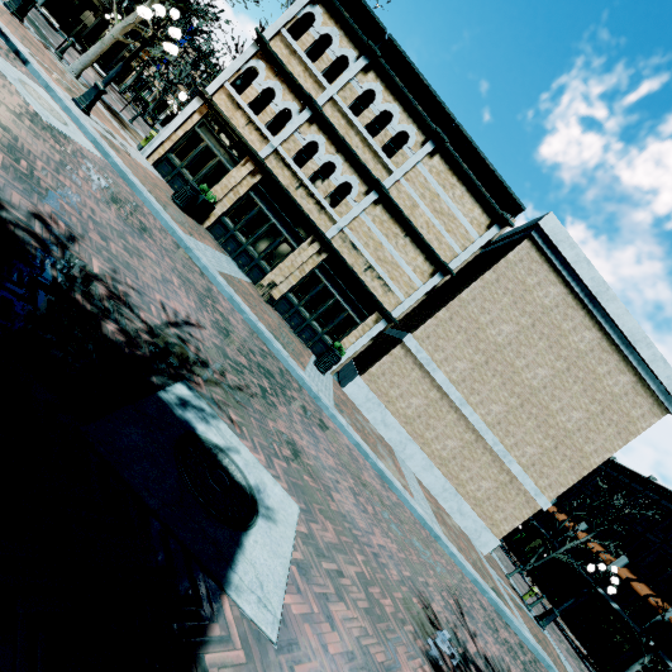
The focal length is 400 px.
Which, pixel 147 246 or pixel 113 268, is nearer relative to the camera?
pixel 113 268

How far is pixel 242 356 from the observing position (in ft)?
24.9

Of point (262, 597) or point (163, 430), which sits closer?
point (262, 597)

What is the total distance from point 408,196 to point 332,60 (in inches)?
225

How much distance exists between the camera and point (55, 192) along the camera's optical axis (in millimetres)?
5509

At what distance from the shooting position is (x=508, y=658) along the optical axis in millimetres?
8074

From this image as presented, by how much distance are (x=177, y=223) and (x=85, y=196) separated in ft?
16.7

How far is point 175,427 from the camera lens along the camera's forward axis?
12.2 feet

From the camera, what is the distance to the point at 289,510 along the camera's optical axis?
446cm

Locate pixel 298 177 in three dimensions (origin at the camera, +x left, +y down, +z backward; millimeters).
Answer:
(1501, -6054, -15992)

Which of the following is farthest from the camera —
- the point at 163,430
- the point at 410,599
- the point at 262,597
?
the point at 410,599

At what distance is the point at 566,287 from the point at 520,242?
2.52 meters

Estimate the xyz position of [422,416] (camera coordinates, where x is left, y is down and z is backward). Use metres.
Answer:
(-3.51, 3.36, -16.60)

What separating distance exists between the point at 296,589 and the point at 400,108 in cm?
1667

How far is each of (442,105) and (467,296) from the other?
23.1 ft

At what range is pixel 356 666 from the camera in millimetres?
3370

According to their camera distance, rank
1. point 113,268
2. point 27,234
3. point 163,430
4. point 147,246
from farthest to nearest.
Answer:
point 147,246 > point 113,268 > point 27,234 > point 163,430

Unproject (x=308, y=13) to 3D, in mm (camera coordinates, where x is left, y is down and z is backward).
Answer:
(1074, -11888, -15772)

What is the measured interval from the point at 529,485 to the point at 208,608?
17324 millimetres

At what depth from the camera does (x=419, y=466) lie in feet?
54.5

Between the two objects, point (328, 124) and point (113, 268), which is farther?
point (328, 124)

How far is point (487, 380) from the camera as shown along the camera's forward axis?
16545 mm

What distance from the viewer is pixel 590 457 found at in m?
16.8
